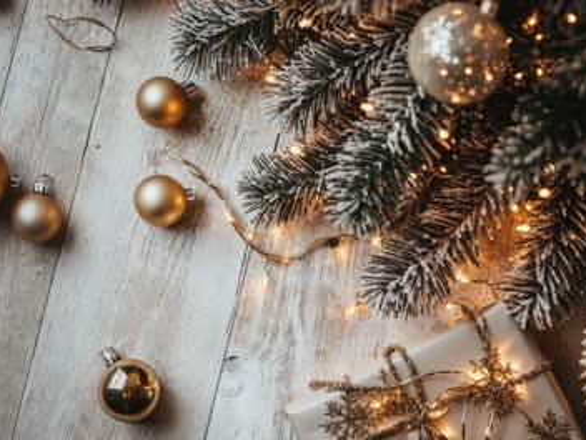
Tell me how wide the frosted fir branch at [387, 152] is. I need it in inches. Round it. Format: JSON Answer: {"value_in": 2}
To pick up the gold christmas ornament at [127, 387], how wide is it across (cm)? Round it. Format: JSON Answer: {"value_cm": 4}
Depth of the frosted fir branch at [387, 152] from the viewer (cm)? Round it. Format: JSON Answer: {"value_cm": 69}
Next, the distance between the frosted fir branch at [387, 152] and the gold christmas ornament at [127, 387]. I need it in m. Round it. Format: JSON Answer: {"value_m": 0.27}
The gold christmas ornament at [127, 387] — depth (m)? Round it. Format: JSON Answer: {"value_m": 0.85}
